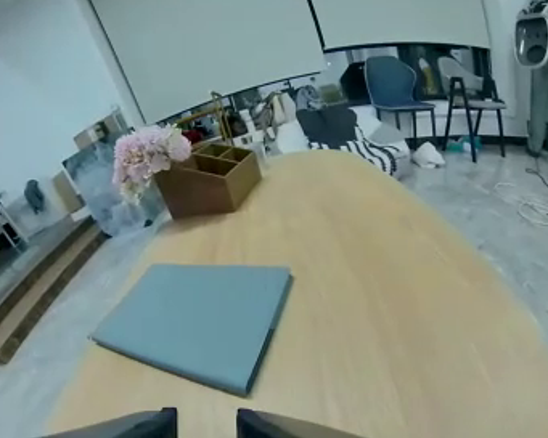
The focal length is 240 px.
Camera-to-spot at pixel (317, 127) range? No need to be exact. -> I'd estimate 195 cm.
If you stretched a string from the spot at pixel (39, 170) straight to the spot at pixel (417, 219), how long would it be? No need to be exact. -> About 335 cm, straight-line.
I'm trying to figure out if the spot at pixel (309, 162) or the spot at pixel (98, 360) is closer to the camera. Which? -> The spot at pixel (98, 360) is the nearer one.
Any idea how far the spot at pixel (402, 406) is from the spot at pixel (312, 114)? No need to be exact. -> Roughly 213 cm in a straight line.
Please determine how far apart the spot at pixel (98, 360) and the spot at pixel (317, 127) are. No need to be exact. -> Somewhere around 203 cm.
